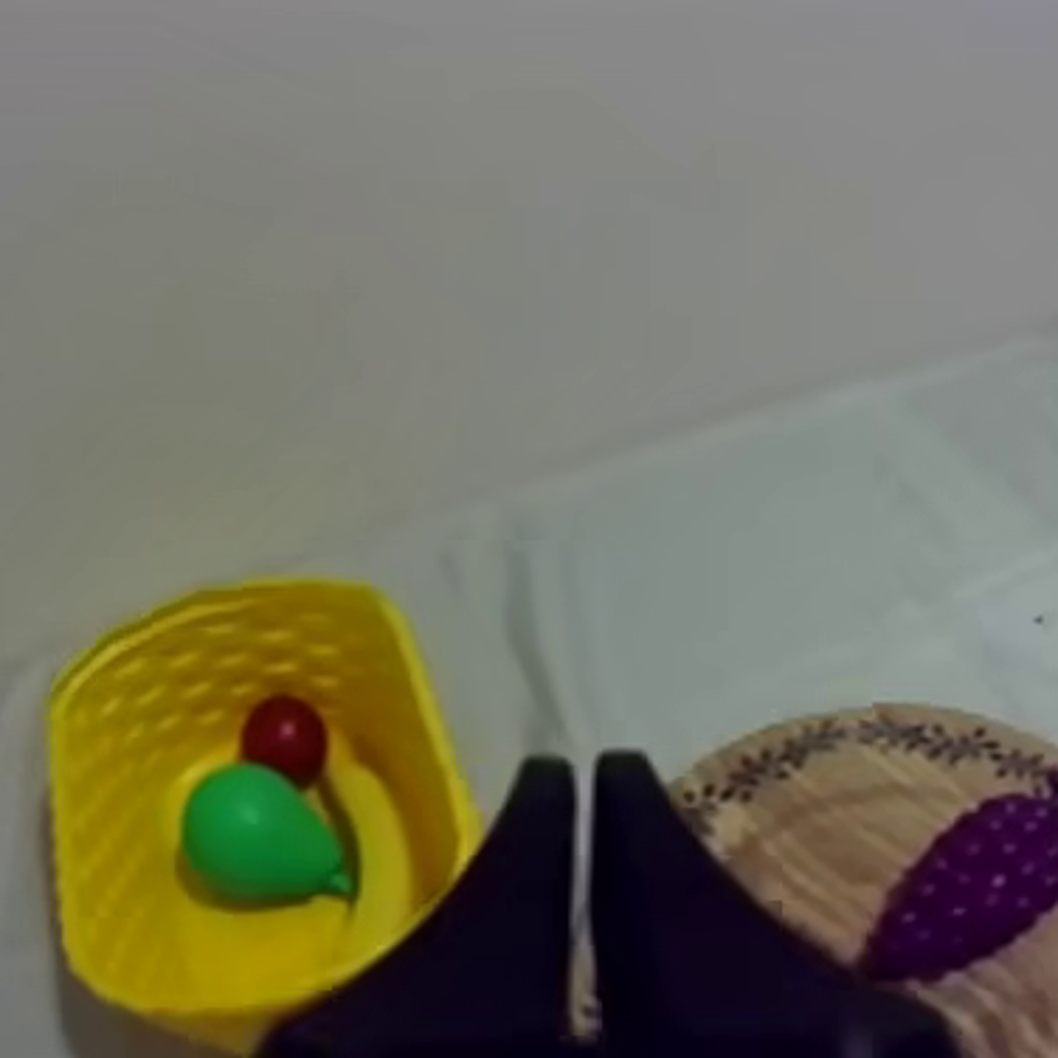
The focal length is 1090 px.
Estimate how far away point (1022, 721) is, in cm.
58.1
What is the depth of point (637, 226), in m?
0.662
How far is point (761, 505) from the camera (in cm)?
73.8
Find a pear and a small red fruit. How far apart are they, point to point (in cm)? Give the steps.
Pear: pixel (260, 837), depth ≈ 51.3 cm
Small red fruit: pixel (282, 738), depth ≈ 57.0 cm
Gap across the image ≈ 4.0 cm
Depth gap = 57.0 - 51.3 = 5.7 cm
Straight-line distance = √(gap across the image² + depth gap²) = √(4.0² + 5.7²) = 7.0 cm
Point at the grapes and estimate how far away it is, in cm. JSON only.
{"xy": [977, 879], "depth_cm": 50.0}
